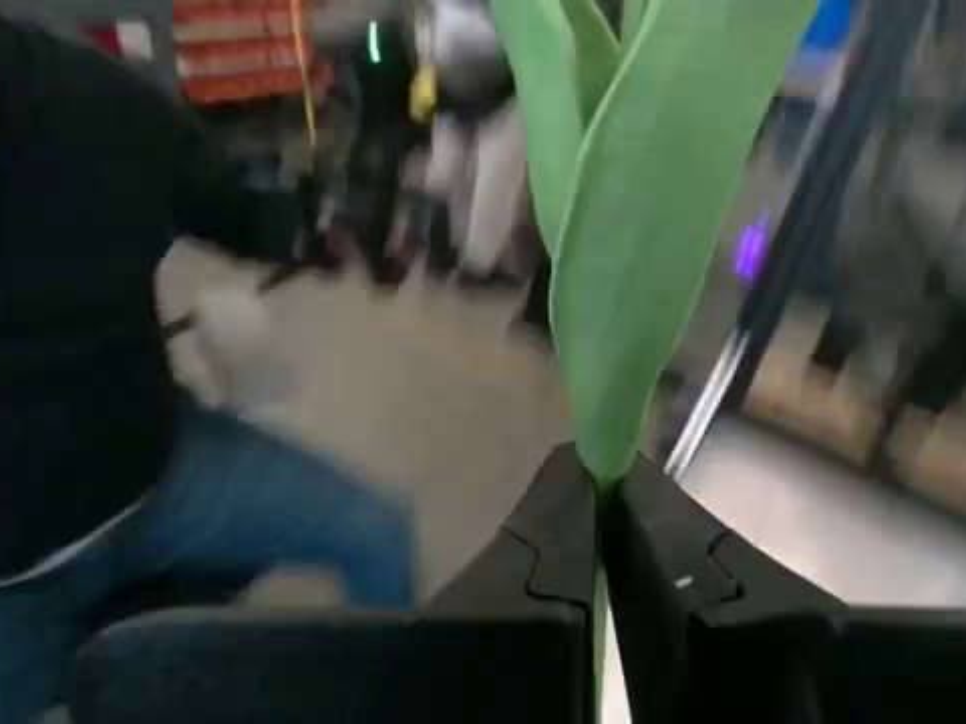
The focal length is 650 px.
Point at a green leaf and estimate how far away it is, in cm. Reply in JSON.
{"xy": [699, 77], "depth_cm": 7.9}
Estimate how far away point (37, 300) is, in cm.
46.6
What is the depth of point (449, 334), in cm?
200.4
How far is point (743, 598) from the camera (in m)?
0.059
